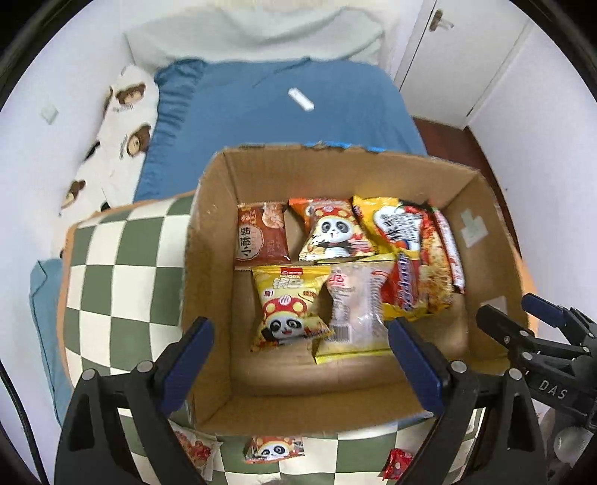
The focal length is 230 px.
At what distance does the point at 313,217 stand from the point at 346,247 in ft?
0.158

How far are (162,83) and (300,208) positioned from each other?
4.146ft

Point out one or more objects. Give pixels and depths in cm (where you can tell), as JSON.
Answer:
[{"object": "brown biscuit pack", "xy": [261, 235], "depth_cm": 26.9}, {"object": "blue bed", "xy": [280, 123], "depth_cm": 79.5}, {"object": "red pack", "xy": [399, 463]}, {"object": "white remote", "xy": [300, 99], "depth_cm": 83.9}, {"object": "open cardboard box", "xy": [209, 238], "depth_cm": 20.3}, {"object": "clear wrapped pack", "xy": [355, 298]}]

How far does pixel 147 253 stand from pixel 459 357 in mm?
450

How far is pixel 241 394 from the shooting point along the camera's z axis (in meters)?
0.211

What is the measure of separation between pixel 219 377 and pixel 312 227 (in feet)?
0.598

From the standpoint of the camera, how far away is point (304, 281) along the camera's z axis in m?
0.229

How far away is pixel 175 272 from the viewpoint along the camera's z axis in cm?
25.8

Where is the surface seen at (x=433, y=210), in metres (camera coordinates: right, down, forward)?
(0.188, -0.059, 0.282)

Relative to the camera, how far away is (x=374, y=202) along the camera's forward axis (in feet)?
0.950

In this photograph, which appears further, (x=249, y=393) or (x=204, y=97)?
(x=204, y=97)

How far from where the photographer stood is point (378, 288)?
0.713 ft

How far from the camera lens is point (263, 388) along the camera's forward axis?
21.6cm

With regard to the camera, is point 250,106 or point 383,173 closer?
point 383,173

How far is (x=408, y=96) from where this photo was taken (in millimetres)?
1314

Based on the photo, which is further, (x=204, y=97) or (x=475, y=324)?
(x=204, y=97)

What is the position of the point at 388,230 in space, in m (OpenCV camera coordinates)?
(0.106, -0.026, 0.262)

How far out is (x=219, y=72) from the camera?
2.845 feet
